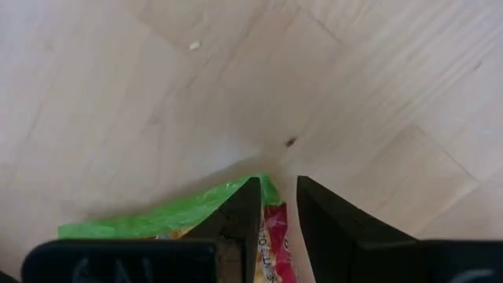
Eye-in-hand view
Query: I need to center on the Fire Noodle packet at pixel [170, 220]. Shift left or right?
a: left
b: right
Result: a
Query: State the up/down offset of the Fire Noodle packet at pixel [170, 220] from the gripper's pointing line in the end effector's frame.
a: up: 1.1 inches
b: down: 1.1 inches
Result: b
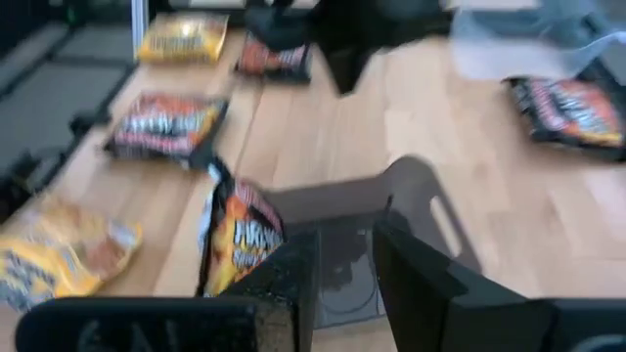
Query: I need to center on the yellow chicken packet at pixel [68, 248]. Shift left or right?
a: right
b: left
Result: b
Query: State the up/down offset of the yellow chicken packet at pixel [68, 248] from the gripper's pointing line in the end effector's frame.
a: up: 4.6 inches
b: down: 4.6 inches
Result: b
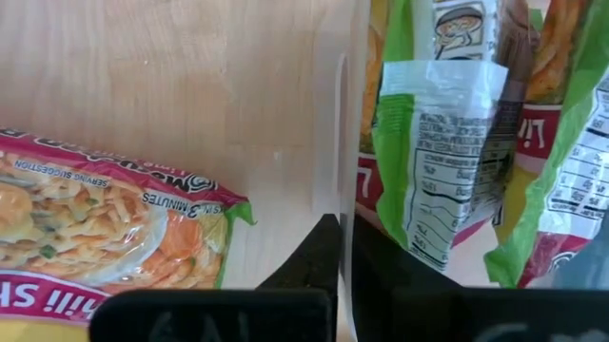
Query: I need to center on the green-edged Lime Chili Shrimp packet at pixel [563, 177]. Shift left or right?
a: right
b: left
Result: a
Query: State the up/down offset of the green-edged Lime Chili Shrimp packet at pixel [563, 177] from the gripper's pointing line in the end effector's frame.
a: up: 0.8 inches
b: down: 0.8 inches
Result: a
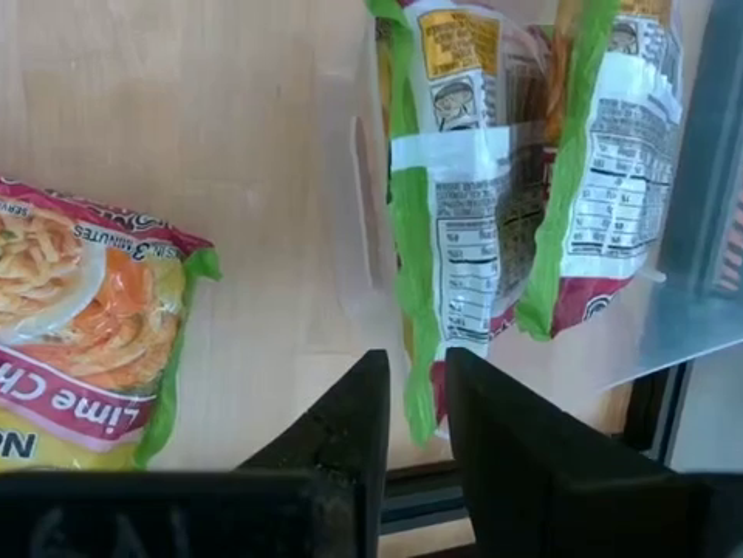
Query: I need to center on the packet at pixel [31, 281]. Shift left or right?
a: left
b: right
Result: a
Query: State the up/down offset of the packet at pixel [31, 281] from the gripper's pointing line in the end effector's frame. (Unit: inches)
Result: up: 0.2 inches
